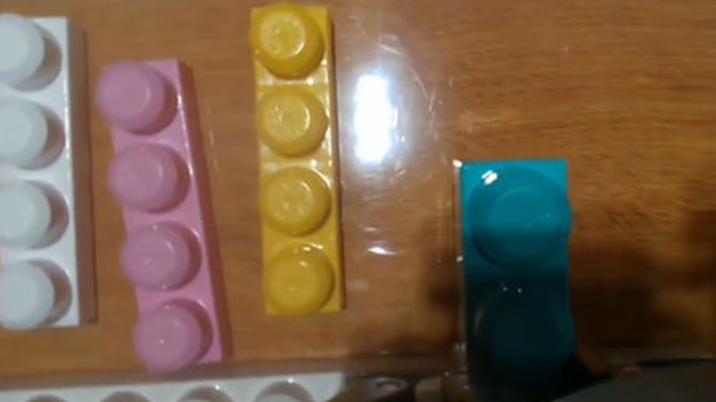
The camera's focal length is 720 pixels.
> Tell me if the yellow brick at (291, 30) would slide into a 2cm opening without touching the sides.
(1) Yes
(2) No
(2)
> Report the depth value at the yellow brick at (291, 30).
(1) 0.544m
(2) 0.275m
(2)
